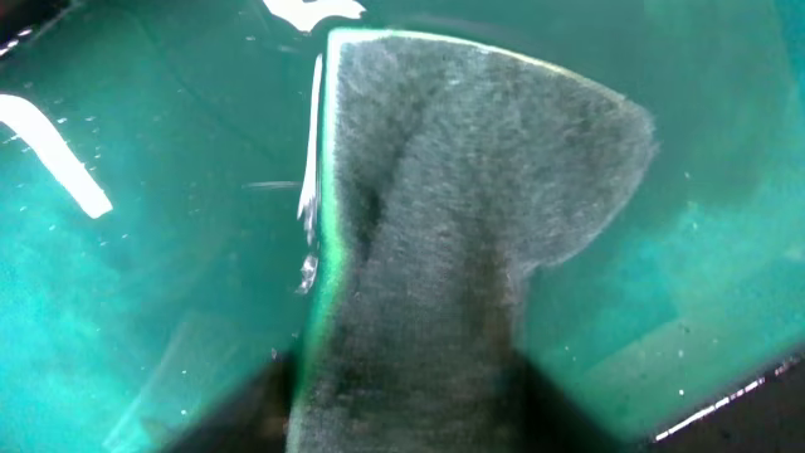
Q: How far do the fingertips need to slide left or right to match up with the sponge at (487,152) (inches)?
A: Probably 0.7 inches to the right.
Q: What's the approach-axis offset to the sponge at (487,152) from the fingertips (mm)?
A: Approx. 12 millimetres.
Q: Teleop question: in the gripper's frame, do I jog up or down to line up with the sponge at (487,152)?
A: Shift up.
